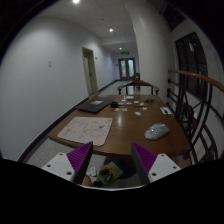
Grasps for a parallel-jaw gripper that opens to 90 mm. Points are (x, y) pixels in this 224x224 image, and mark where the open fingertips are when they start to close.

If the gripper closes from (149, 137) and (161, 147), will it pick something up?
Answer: No

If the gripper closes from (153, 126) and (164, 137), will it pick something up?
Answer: Yes

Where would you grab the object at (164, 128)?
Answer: [[145, 131], [157, 140]]

